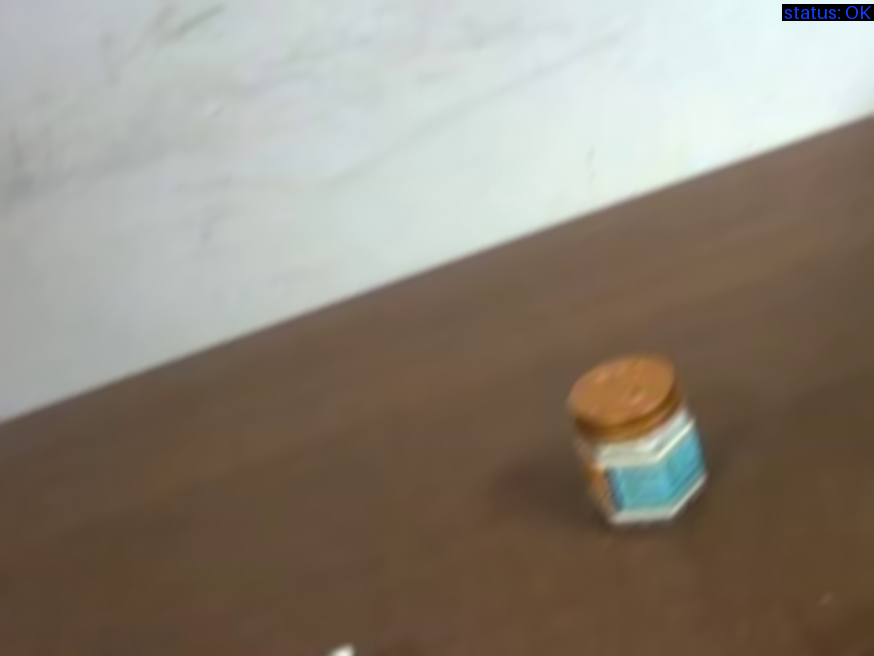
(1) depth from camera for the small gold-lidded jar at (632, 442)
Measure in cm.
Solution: 36.2
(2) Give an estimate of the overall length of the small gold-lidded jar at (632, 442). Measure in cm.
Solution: 6.2
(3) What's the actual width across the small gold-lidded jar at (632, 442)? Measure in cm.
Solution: 4.1
